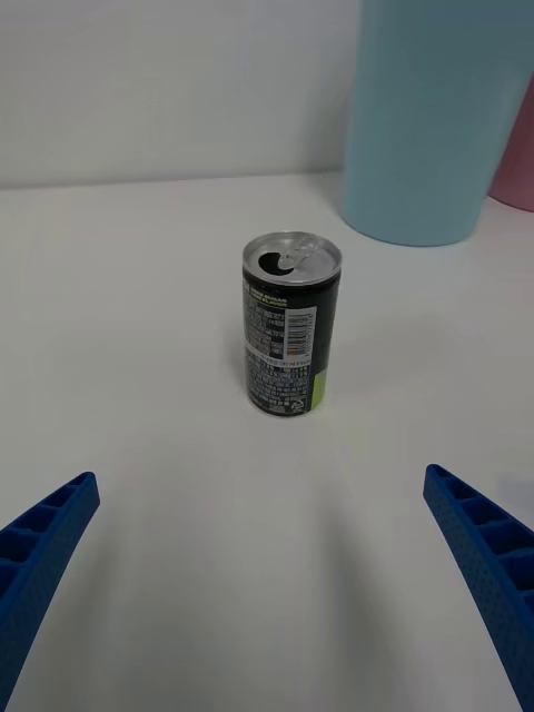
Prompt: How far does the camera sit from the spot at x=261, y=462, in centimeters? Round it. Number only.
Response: 25

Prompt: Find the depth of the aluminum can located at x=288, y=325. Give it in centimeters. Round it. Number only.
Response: 23

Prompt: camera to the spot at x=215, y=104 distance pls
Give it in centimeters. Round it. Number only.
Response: 52

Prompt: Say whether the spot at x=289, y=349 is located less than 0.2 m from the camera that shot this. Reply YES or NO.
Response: NO.

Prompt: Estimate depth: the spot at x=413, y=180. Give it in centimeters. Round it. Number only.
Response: 40

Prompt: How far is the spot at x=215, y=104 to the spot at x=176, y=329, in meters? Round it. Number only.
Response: 0.33

